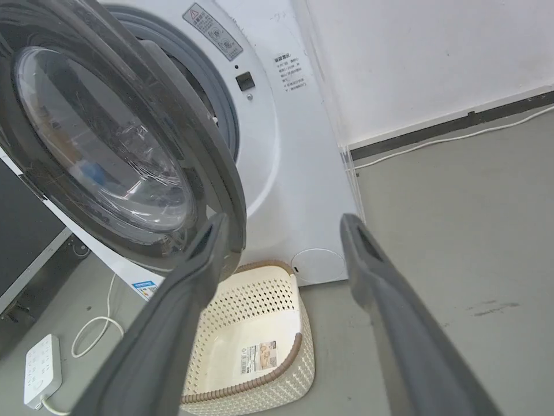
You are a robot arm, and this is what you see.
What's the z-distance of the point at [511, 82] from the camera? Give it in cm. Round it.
82 centimetres
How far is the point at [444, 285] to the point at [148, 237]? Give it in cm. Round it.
59 centimetres
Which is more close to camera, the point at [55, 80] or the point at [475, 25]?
The point at [55, 80]
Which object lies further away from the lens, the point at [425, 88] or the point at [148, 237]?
The point at [425, 88]
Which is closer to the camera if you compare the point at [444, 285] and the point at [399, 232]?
The point at [444, 285]
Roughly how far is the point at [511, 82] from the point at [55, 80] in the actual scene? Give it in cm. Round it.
113 centimetres
